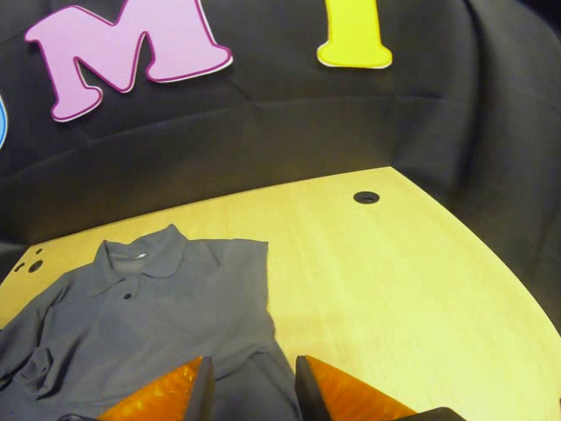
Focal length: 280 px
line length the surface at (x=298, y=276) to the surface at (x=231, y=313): 11.9 cm
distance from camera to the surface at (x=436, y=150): 61.4 cm
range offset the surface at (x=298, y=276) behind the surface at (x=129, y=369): 14.2 cm
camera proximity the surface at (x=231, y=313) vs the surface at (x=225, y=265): The surface at (x=231, y=313)
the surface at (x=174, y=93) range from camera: 43.3 cm
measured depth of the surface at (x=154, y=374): 23.5 cm
